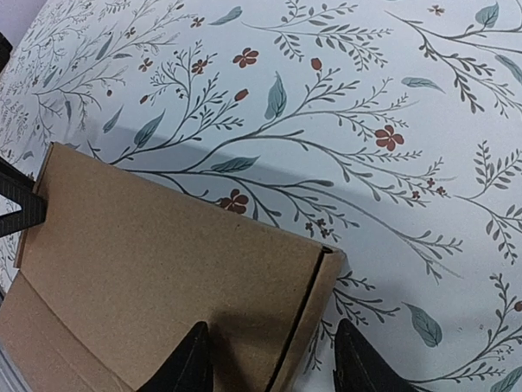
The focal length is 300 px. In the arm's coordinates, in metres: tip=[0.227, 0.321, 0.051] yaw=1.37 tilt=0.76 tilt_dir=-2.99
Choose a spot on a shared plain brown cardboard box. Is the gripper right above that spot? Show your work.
Shared plain brown cardboard box: pixel (131, 261)
Where the gripper would land: (271, 334)
Error right in the image ≈ -0.059 m
Error up in the image ≈ 0.026 m
Image right, in the arm's axes = (cos(yaw), sin(yaw)) = (cos(1.37), sin(1.37)) = (0.199, 0.980)
Image up, in the arm's axes = (-sin(yaw), cos(yaw)) = (-0.980, 0.199)
Move = error right · image right + error up · image up = -0.059 · (0.199, 0.980) + 0.026 · (-0.980, 0.199) = (-0.037, -0.053) m
Goal = tip + move = (0.227, 0.321) + (-0.037, -0.053) = (0.190, 0.268) m
Length of the move = √((-0.037)² + (-0.053)²) = 0.065 m
Lined up (within 0.02 m)? 0.065 ≥ 0.02, so no
